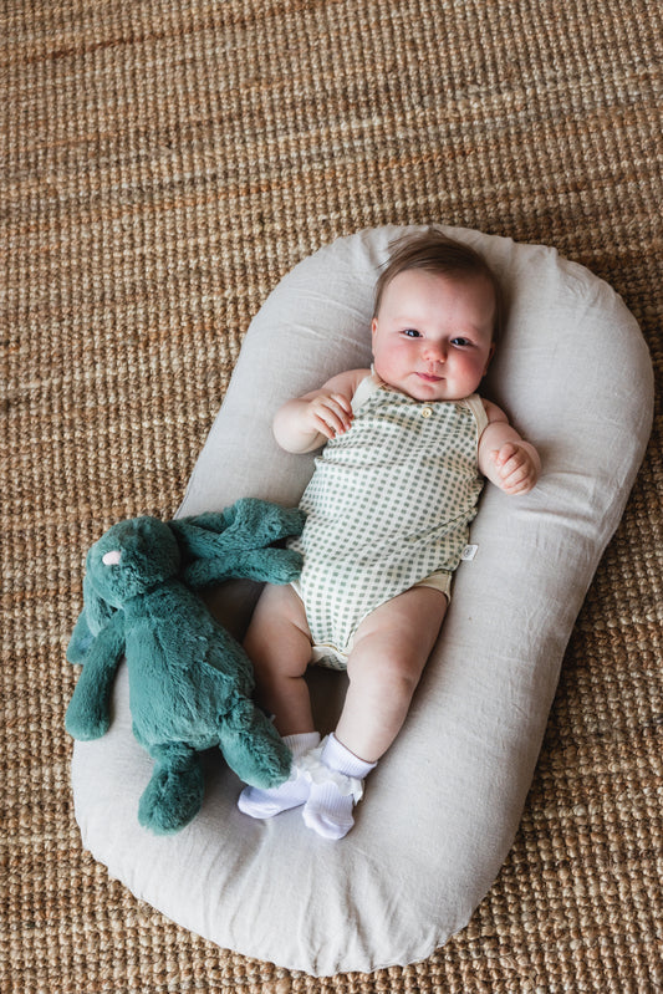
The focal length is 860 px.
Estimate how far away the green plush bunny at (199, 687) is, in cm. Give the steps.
Endpoints: (182, 518), (180, 830)
Actual span ~ 33.9 cm
Apparent span = sqrt((182 - 180)**2 + (830 - 518)**2) = 312 px
Distance = focal length * actual span / apparent span = 860 * 33.9 / 312 = 93.4 cm
